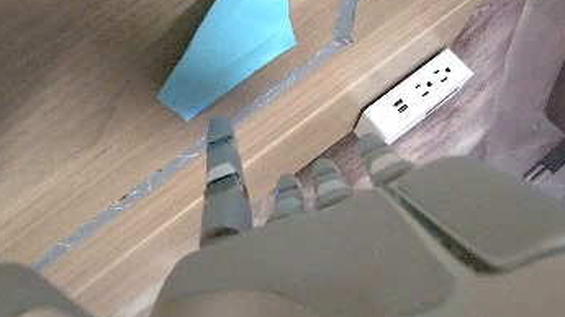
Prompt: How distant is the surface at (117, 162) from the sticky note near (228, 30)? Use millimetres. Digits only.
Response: 94

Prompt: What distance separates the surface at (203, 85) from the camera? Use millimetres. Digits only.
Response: 188

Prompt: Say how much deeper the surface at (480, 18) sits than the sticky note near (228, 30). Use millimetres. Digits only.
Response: 402

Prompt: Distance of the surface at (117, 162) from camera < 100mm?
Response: No.

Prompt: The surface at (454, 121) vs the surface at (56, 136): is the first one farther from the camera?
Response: Yes.

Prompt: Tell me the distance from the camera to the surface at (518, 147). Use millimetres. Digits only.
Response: 539

